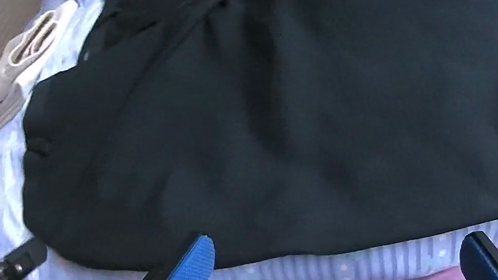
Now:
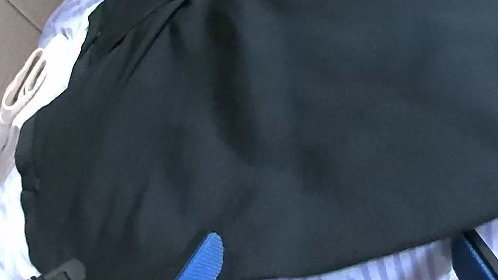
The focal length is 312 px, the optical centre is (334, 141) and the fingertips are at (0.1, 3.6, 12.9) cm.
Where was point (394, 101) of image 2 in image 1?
[404, 129]
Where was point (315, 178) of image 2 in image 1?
[335, 179]
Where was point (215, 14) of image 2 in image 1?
[253, 23]
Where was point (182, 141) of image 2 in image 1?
[213, 132]
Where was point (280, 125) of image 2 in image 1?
[308, 133]
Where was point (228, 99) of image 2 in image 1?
[261, 103]
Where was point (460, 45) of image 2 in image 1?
[464, 93]
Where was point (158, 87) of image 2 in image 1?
[189, 79]
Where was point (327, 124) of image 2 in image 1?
[349, 138]
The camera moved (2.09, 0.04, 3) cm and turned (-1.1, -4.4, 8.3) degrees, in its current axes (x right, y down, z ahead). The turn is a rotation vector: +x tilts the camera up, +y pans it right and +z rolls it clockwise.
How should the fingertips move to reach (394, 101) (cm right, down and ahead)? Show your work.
Same point in image 1: (404, 129)
Lens distortion: small
With the camera's turn undone = (404, 129) rotated by (1.1, 4.4, -8.3) degrees = (427, 111)
Shift in x = 427 - 394 = 33 px
Pixels from centre = 427 - 334 = 93 px
Depth = (focal length * move right - pixels from centre * move ahead) / shift = (312 * 2.09 - 93 * 3) / 33 = (652.08 - 279) / 33 = 373.08 / 33 = 11.3 cm
Right of the camera = (x - centre x) * depth / focal length = (394 - 334) * 11.3 / 312 = 2.2 cm
Down from the camera = (y - centre y) * depth / focal length = (101 - 141) * 11.3 / 312 = -1.4 cm
From the fingertips = (right, down, depth) - fingertips = (2.2, -1.4, 11.3) - (0.1, 3.6, 12.9) = (2.1, -5.0, -1.6) cm
Would closing now pinch that exact spot? no
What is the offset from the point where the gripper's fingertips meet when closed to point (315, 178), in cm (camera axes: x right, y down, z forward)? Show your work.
Same point in image 1: (335, 179)
Lens distortion: small
With the camera's turn undone = (335, 179) rotated by (1.1, 4.4, -8.3) degrees = (364, 171)
Shift in x = 364 - 315 = 49 px
Pixels from centre = 364 - 334 = 30 px
Depth = (focal length * move right - pixels from centre * move ahead) / shift = (312 * 2.09 - 30 * 3) / 49 = (652.08 - 90) / 49 = 562.08 / 49 = 11.5 cm
Right of the camera = (x - centre x) * depth / focal length = (315 - 334) * 11.5 / 312 = -0.7 cm
Down from the camera = (y - centre y) * depth / focal length = (178 - 141) * 11.5 / 312 = 1.4 cm
From the fingertips = (right, down, depth) - fingertips = (-0.7, 1.4, 11.5) - (0.1, 3.6, 12.9) = (-0.8, -2.2, -1.4) cm
Would closing now pinch that exact spot? no
